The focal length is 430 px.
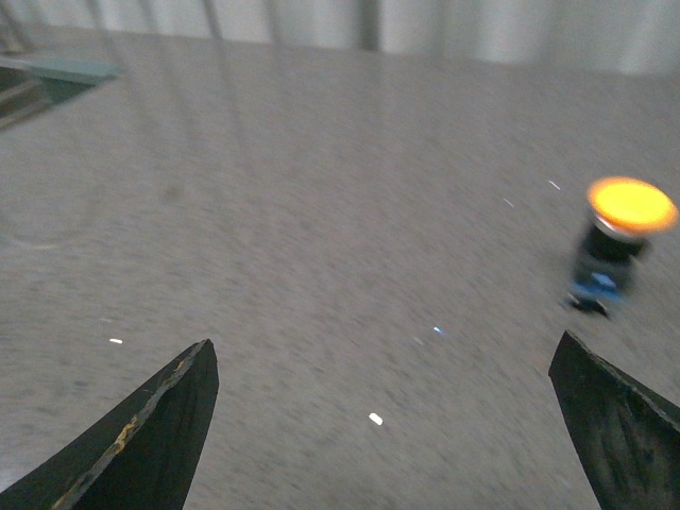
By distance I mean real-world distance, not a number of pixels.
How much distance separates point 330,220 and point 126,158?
10.53 inches

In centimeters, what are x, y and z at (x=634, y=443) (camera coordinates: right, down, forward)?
(5.3, 3.3, 7.5)

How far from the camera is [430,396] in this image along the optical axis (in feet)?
0.770

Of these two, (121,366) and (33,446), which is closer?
(33,446)

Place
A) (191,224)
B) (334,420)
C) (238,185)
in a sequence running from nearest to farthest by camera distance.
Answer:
(334,420)
(191,224)
(238,185)

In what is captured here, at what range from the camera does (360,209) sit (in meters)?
0.370

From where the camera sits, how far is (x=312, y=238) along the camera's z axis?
34.5cm

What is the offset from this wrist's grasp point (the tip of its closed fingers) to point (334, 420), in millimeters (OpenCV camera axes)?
(-12, 65, 128)

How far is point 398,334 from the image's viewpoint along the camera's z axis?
0.878ft

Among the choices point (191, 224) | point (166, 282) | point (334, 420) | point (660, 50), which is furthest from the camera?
point (660, 50)

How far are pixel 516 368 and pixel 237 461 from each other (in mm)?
162

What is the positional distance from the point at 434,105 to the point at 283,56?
321mm

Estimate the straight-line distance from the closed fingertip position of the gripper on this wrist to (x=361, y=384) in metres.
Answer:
0.150

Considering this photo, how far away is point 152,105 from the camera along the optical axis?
1.907ft

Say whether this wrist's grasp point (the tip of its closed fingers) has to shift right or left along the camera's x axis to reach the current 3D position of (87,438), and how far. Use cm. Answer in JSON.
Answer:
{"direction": "left", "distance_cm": 5.0}

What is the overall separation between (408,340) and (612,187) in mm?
147

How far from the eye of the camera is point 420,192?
1.257 feet

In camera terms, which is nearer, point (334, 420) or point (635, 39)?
point (334, 420)

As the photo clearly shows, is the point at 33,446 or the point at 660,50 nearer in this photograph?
the point at 33,446

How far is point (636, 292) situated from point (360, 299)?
0.183 meters

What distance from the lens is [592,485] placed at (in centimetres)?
8.7

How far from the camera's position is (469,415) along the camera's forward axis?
0.738 ft

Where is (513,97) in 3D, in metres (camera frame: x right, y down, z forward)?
(0.217, -0.205, 0.527)

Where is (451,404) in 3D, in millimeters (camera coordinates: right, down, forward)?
(61, 78, 230)

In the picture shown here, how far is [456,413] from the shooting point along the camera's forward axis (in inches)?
8.92

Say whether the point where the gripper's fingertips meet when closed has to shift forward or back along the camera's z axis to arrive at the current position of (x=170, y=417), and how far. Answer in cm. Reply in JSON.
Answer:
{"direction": "back", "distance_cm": 2.4}

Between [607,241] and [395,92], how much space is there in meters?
0.400
